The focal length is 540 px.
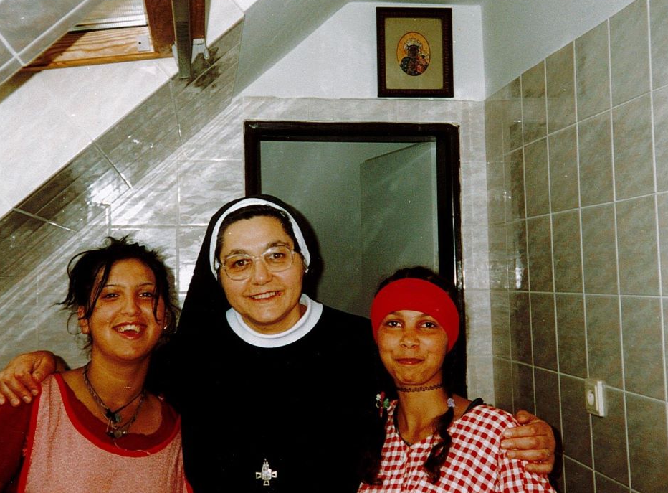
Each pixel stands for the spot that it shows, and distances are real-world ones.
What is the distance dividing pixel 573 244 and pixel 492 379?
2.56 ft

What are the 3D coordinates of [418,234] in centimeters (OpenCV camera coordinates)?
(37, -5, 240)

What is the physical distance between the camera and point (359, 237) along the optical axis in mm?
3341

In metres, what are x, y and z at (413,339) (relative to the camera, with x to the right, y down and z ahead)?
(0.18, 0.21, 1.22)

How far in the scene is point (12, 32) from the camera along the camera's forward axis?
2.47ft

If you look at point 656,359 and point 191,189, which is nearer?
point 656,359

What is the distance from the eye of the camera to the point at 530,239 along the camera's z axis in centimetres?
180

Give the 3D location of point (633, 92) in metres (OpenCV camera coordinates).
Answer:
(0.71, -0.36, 1.30)

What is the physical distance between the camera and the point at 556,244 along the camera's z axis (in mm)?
1637

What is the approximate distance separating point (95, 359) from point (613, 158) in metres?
1.35

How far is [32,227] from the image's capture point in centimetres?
146

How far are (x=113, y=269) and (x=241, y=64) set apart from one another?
2.53 feet

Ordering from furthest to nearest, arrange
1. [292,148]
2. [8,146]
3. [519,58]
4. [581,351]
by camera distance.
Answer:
1. [292,148]
2. [519,58]
3. [581,351]
4. [8,146]

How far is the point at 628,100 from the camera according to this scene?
1318mm

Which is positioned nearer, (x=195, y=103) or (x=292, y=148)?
(x=195, y=103)

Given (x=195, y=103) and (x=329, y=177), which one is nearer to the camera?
(x=195, y=103)

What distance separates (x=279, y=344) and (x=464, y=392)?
1019 mm

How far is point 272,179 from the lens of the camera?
10.7 feet

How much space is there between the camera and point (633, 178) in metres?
1.31

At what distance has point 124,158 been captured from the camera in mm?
1522

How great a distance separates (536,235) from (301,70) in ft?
3.49

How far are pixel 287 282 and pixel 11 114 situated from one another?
669 mm

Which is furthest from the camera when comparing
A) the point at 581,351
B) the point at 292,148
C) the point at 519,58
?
the point at 292,148
